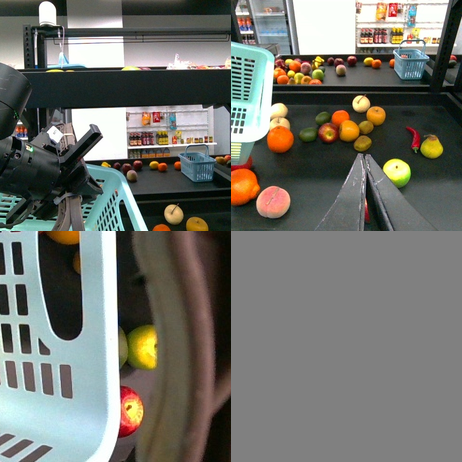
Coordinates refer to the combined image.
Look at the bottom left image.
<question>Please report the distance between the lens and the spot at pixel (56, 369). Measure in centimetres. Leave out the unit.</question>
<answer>25.4</answer>
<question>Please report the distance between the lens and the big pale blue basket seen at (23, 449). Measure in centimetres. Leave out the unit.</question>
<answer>24.2</answer>
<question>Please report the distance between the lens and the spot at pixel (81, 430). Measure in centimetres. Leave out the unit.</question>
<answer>24.7</answer>
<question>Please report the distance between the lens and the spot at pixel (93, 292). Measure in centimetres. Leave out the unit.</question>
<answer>22.8</answer>
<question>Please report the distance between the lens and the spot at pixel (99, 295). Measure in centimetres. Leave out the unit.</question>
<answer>22.6</answer>
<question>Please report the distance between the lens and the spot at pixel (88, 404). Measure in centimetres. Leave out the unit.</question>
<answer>24.8</answer>
